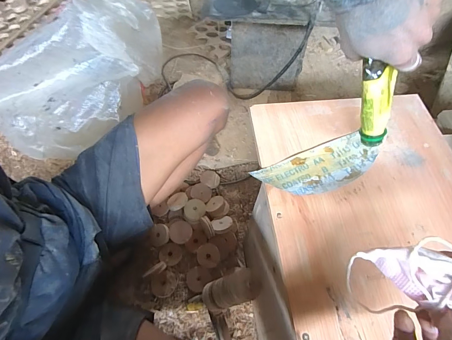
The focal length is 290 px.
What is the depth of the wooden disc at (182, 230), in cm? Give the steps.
Edges: (180, 220), (180, 244)
Physical span ≈ 5.7 cm
Apparent span = 244 − 220 = 24 px
Depth = focal length × physical span ÷ apparent span = 290 × 5.7 ÷ 24 = 68.9 cm
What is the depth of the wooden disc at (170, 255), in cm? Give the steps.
Edges: (158, 254), (183, 254)
Physical span ≈ 5.5 cm
Apparent span = 183 − 158 = 25 px
Depth = focal length × physical span ÷ apparent span = 290 × 5.5 ÷ 25 = 63.8 cm
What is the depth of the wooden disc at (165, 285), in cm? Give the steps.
Edges: (165, 270), (165, 298)
Physical span ≈ 5.8 cm
Apparent span = 298 − 270 = 28 px
Depth = focal length × physical span ÷ apparent span = 290 × 5.8 ÷ 28 = 60.1 cm
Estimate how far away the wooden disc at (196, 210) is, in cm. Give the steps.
Edges: (194, 198), (194, 221)
Physical span ≈ 5.5 cm
Apparent span = 221 − 198 = 23 px
Depth = focal length × physical span ÷ apparent span = 290 × 5.5 ÷ 23 = 69.3 cm
